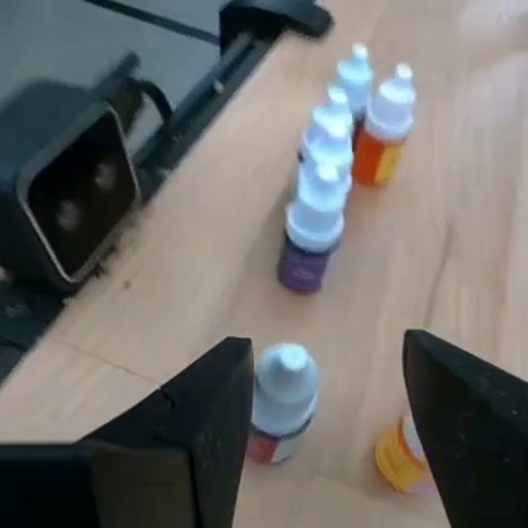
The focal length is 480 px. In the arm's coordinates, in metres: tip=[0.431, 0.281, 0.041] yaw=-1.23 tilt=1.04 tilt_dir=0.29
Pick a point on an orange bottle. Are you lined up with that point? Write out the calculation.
Orange bottle: at (398, 455)
Spot straight below the gripper: (308, 413)
Offset right in the image ≈ 0.021 m
Offset up in the image ≈ -0.015 m
Image right, in the arm's axes = (cos(yaw), sin(yaw)) = (cos(-1.23), sin(-1.23)) = (0.334, -0.942)
Image up, in the arm's axes = (-sin(yaw), cos(yaw)) = (0.942, 0.334)
Move = offset right × image right + offset up × image up = 0.021 × (0.334, -0.942) + (-0.015) × (0.942, 0.334) = (-0.007, -0.025) m
Target = tip + move = (0.431, 0.281) + (-0.007, -0.025) = (0.424, 0.256) m
Length of the move = √((-0.007)² + (-0.025)²) = 0.026 m
Lined up (within 0.02 m)? 0.026 ≥ 0.02, so no
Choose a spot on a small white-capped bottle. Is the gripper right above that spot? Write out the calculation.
Small white-capped bottle: at (282, 399)
Spot straight below the gripper: (308, 413)
Offset right in the image ≈ -0.010 m
Offset up in the image ≈ -0.011 m, after correcting for the viewing angle (in raw pixels, the point is above the landing spot)
Image right, in the arm's axes = (cos(yaw), sin(yaw)) = (cos(-1.23), sin(-1.23)) = (0.334, -0.942)
Image up, in the arm's axes = (-sin(yaw), cos(yaw)) = (0.942, 0.334)
Move = offset right × image right + offset up × image up = -0.010 × (0.334, -0.942) + (-0.011) × (0.942, 0.334) = (-0.014, 0.006) m
Target = tip + move = (0.431, 0.281) + (-0.014, 0.006) = (0.417, 0.287) m
Length of the move = √((-0.014)² + 0.006²) = 0.015 m
Lined up (within 0.02 m)? 0.015 < 0.02, so yes
